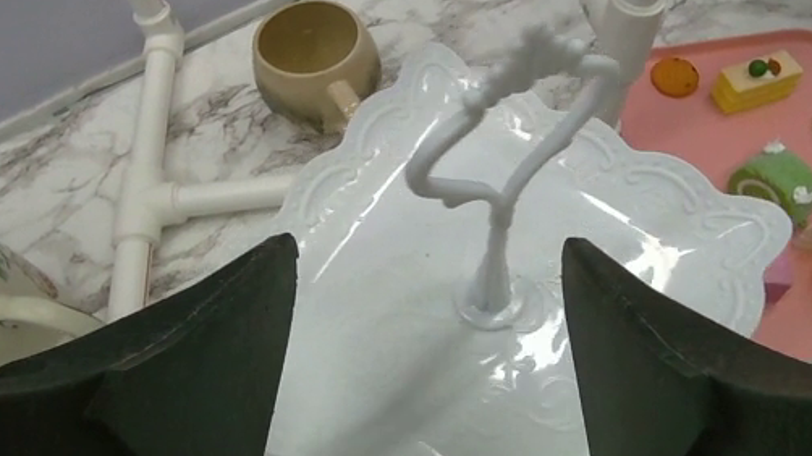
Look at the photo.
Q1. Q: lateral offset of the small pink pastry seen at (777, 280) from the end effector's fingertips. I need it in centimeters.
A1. 22.5 centimeters to the right

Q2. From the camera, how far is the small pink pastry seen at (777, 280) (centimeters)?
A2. About 42.9 centimeters

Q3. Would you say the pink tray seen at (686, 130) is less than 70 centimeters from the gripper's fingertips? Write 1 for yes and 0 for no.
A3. 1

